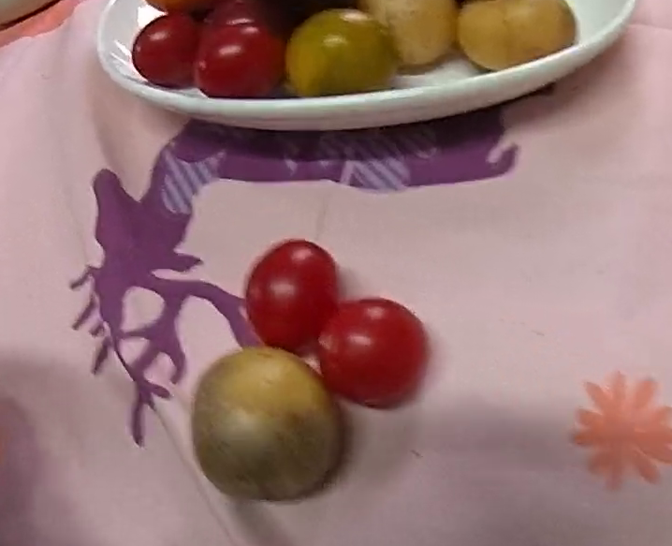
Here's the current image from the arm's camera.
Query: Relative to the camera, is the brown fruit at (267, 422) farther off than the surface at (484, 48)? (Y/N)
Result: N
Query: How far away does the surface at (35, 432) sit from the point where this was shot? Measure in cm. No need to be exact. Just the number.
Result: 18
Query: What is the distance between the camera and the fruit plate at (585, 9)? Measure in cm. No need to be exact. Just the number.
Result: 23
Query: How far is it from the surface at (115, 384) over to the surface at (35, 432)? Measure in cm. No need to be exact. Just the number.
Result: 4
